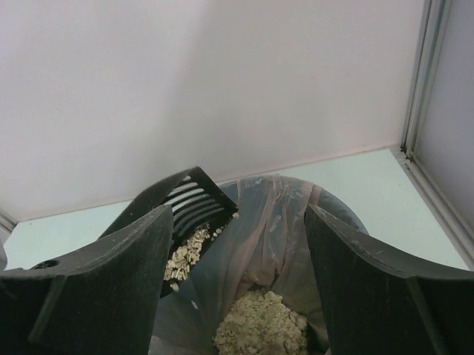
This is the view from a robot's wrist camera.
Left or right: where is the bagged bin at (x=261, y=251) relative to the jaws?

right

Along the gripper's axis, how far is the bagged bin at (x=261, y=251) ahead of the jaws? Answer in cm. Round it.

9

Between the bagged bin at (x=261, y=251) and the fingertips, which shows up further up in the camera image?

the fingertips

